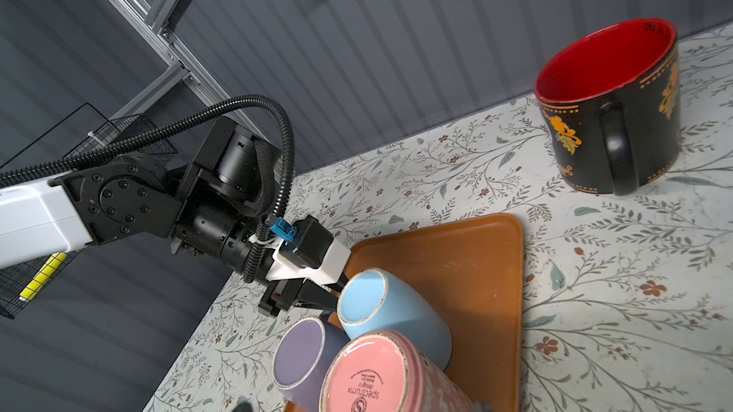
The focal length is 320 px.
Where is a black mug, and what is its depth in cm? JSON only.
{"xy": [597, 125], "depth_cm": 27.7}
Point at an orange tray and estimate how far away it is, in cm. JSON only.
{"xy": [459, 261], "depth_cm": 38.4}
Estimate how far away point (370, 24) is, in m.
0.561
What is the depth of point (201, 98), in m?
0.828
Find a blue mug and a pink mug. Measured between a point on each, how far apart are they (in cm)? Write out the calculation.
Blue mug: at (379, 302), depth ≈ 28.1 cm
Pink mug: at (392, 408), depth ≈ 19.5 cm
Offset in the image plane ≈ 4.5 cm
Depth offset = 28.1 - 19.5 = 8.6 cm
Distance = √(offset in the image plane² + depth offset²) = √(4.5² + 8.6²) = 9.7 cm
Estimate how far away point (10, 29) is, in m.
0.587
